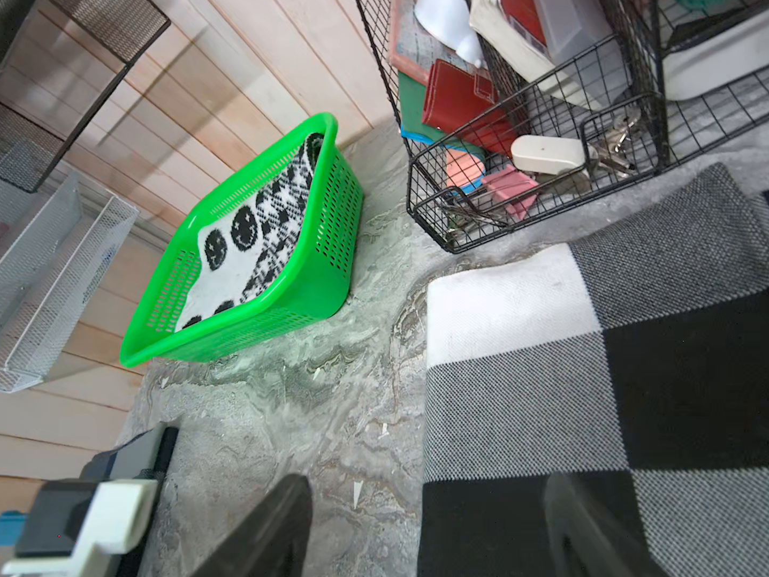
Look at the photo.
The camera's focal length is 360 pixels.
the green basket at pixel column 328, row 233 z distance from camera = 0.396 metres.
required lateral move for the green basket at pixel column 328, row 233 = Left.
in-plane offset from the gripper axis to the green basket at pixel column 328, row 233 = Left 0.120 metres, down 0.038 metres.
